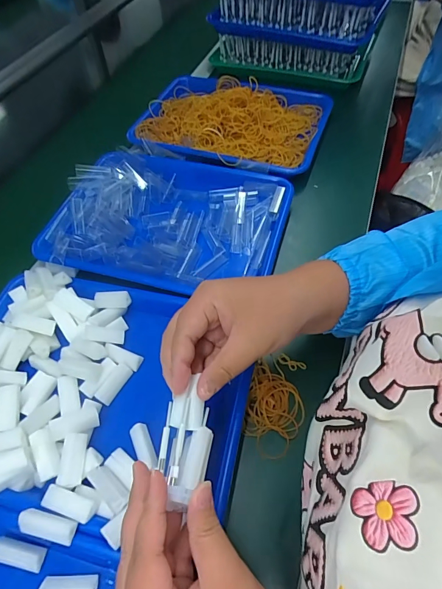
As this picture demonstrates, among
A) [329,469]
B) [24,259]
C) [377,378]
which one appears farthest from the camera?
[24,259]

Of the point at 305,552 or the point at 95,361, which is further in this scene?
the point at 95,361

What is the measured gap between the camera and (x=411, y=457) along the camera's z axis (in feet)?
0.647

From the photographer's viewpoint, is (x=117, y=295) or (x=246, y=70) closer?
(x=117, y=295)

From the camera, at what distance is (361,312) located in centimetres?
33.2

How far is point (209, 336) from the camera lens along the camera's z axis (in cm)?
31.8

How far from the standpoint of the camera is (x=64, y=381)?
15.16 inches

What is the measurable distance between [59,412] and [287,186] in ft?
1.410

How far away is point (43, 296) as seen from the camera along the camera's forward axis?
1.362 feet

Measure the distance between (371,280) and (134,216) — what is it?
35.8cm

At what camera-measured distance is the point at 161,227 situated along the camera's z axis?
518mm

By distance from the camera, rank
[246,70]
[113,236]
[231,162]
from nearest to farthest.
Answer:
[113,236] → [231,162] → [246,70]

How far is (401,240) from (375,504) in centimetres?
25.3

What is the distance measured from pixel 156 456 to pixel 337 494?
0.585 feet

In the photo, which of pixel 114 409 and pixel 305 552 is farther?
pixel 114 409

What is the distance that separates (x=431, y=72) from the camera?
110.5cm

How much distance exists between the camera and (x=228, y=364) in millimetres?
286

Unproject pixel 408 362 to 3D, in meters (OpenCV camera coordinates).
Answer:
(0.111, 0.040, 0.211)

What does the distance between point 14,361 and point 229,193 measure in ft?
1.233

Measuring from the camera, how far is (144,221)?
0.534 meters

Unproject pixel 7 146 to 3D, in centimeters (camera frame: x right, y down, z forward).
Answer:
(-103.0, -71.1, 168.6)

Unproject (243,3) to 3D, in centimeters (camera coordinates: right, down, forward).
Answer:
(4.2, -55.8, 67.9)

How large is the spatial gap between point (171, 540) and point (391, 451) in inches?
6.87
